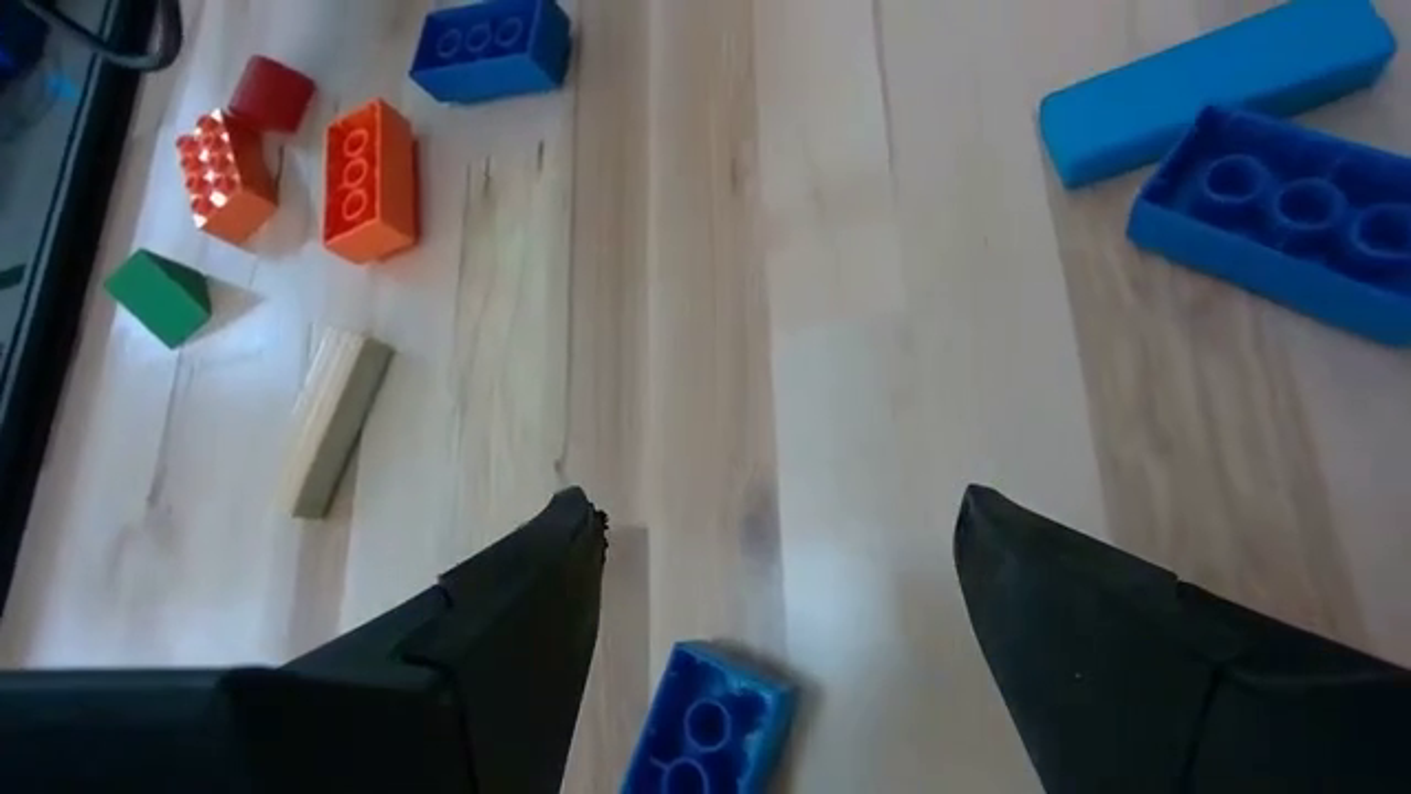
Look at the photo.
Prompt: I'm curious how wide the short orange block at (369, 155) is.
Response: I'd say 0.039 m.

Prompt: The short orange block at (369, 155) length?
Response: Approximately 0.071 m.

Prompt: Please report the distance between the lens and the glossy blue moulded plastic brick at (492, 47).
Response: Estimated at 0.292 m.

